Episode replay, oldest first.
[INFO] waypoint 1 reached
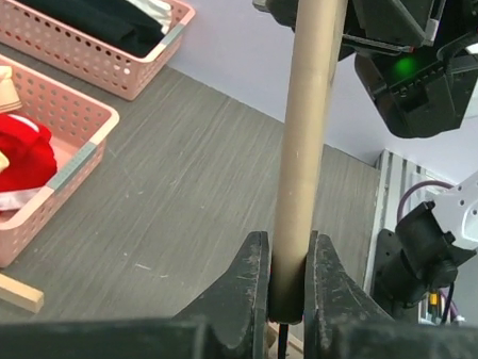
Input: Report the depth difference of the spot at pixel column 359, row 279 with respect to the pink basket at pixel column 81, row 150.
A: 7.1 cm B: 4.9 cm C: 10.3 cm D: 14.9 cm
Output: C
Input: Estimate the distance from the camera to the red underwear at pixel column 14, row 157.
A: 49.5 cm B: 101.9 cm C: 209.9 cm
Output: A
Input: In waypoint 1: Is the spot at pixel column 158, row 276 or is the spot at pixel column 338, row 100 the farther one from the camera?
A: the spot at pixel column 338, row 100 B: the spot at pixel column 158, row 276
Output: A
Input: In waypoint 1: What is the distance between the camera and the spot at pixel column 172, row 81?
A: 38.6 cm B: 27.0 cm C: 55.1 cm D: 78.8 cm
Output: D
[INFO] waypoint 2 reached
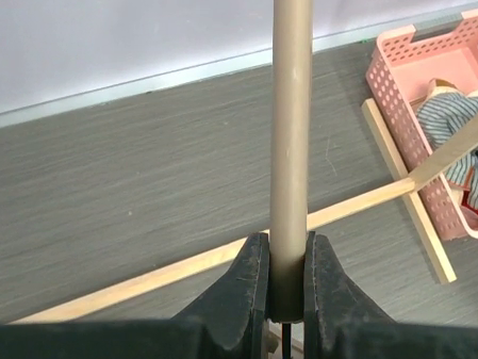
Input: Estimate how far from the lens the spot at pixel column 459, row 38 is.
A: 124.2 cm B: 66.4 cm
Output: B
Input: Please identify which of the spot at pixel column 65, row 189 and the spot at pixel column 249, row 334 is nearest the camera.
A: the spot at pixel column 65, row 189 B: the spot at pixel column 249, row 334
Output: B
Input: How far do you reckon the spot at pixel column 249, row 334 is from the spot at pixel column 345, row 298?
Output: 2.7 cm
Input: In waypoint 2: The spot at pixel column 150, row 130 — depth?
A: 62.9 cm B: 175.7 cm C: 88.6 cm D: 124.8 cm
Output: A
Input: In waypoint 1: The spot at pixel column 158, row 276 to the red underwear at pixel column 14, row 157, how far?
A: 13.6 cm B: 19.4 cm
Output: B
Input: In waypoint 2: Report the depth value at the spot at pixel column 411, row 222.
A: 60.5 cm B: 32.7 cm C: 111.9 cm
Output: A
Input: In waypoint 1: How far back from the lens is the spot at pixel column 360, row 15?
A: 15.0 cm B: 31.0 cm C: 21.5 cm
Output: A
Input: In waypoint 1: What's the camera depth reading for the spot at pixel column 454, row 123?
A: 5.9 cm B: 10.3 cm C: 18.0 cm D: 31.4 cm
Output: D
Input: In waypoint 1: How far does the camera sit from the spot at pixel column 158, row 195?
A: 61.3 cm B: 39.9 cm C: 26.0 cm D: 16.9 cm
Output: A
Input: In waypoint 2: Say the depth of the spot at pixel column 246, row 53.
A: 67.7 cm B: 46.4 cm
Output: A
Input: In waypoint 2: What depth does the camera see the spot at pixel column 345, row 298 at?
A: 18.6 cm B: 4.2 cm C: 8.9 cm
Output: C
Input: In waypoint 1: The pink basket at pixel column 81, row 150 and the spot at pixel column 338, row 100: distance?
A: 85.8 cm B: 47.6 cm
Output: B
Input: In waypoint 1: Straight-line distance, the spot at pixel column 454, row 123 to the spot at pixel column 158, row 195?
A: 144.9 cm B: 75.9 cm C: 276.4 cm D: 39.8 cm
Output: D
